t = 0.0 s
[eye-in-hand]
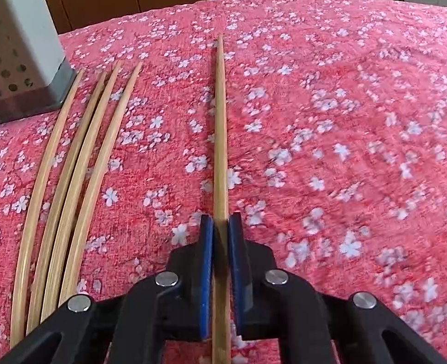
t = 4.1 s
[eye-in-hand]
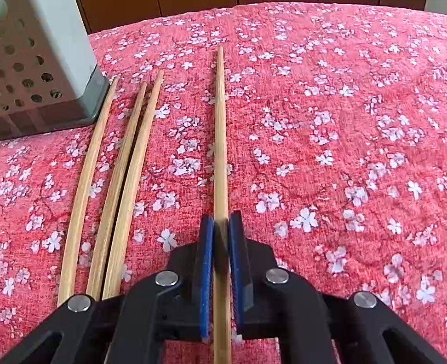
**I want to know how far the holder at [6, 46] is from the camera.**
0.122 m.

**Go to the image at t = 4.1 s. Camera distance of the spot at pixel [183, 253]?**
0.095 m.

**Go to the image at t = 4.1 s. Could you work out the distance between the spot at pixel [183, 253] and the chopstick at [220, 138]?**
0.081 m.

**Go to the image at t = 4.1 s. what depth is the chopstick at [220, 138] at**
0.158 m.

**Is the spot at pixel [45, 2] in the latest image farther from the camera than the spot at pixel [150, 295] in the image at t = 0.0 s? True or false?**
True.

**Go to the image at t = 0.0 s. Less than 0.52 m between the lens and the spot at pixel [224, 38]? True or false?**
True.

